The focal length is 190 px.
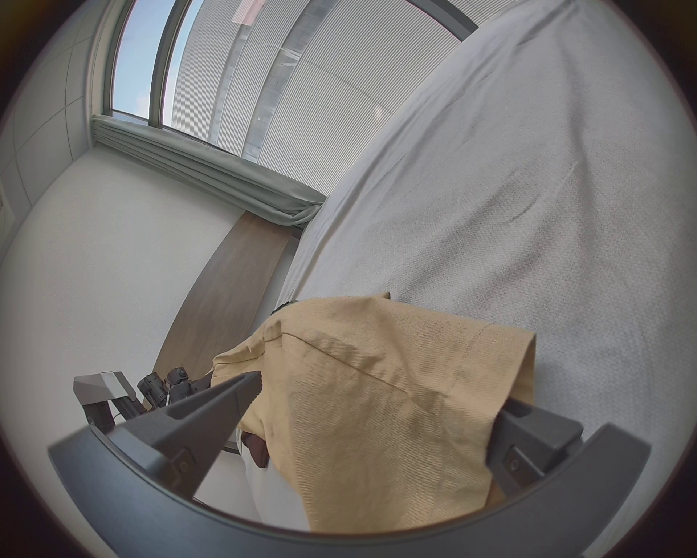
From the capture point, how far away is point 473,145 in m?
0.16

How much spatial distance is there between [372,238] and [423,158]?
0.16 meters

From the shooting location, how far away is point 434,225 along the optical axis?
0.585 ft

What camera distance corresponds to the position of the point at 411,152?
305 millimetres

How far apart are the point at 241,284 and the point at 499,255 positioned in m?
1.15

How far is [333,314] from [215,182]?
145.3 cm

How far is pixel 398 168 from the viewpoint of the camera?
0.33 m

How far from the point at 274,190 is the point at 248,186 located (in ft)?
0.62

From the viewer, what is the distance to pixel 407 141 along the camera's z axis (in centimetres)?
34.6

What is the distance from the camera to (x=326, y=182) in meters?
1.20

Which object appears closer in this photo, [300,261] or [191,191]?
[300,261]

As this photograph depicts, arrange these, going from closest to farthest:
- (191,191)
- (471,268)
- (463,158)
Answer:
(471,268), (463,158), (191,191)

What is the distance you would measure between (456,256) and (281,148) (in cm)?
132.1

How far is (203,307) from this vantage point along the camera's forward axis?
2.752ft

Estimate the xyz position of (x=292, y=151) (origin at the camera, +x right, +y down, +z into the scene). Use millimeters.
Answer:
(-358, -823, 1042)

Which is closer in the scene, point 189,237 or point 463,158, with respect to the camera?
point 463,158

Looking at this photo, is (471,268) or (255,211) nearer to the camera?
(471,268)

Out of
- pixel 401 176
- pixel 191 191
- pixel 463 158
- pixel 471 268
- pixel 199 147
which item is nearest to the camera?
pixel 471 268

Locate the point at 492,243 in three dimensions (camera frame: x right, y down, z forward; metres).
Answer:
(0.105, -0.026, 0.114)

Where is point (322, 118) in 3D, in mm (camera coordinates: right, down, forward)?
(-147, -929, 875)

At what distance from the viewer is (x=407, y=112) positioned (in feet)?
1.62

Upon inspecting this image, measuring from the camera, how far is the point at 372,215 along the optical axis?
0.34 m

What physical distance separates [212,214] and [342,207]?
1.15m
